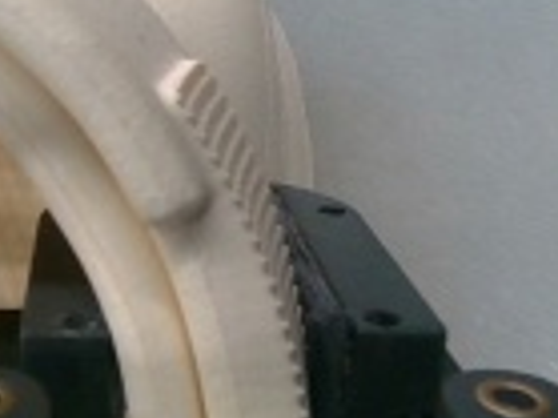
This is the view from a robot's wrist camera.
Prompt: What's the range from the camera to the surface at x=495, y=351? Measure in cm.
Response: approx. 14.7 cm

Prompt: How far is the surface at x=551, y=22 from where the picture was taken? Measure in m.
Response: approx. 0.171 m

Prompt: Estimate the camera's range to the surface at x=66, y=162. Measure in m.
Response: approx. 0.073 m

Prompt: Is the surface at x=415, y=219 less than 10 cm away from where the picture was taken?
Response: no

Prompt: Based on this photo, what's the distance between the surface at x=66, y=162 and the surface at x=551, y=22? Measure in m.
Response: approx. 0.122 m

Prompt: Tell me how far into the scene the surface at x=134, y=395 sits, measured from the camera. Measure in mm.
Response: approx. 74 mm

